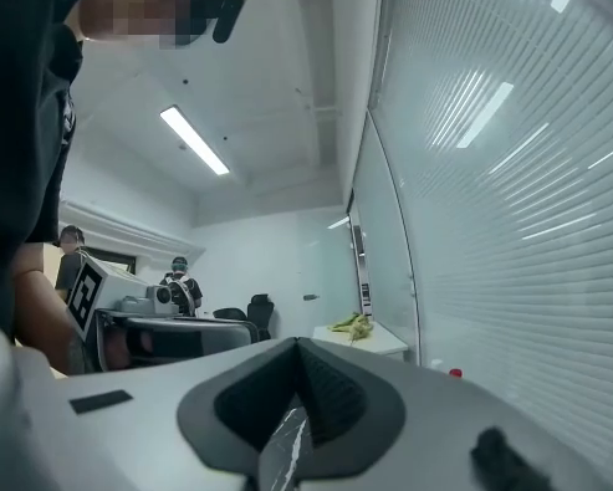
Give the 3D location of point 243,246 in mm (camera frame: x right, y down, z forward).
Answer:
(-1180, 23, 3378)

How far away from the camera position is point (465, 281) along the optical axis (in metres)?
0.543

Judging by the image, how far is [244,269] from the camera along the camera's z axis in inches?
128.90

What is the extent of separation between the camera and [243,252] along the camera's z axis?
10.998 ft

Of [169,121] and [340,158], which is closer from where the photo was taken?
[169,121]

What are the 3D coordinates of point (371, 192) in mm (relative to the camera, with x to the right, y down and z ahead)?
(565, -465, 1567)

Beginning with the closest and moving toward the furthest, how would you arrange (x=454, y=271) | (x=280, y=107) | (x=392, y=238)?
(x=454, y=271) → (x=392, y=238) → (x=280, y=107)

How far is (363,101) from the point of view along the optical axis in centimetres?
120.4

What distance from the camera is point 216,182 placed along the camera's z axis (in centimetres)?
352.6

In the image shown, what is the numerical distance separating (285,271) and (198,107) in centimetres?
279.5

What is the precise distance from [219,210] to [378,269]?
3323 millimetres

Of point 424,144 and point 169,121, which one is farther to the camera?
point 169,121

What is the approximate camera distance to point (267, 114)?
2.353m

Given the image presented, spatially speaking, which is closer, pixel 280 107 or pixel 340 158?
pixel 280 107

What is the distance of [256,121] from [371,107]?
1.911m

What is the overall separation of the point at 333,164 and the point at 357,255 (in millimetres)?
1878

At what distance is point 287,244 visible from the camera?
3.274 m

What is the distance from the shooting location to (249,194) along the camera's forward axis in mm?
3644

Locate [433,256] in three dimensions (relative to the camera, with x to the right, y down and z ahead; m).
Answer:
(0.563, 0.049, 0.750)

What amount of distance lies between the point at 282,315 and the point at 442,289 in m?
2.674

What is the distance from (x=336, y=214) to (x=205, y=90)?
2712 millimetres

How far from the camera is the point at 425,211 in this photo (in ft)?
2.537

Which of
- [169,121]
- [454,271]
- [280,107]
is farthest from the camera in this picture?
[280,107]
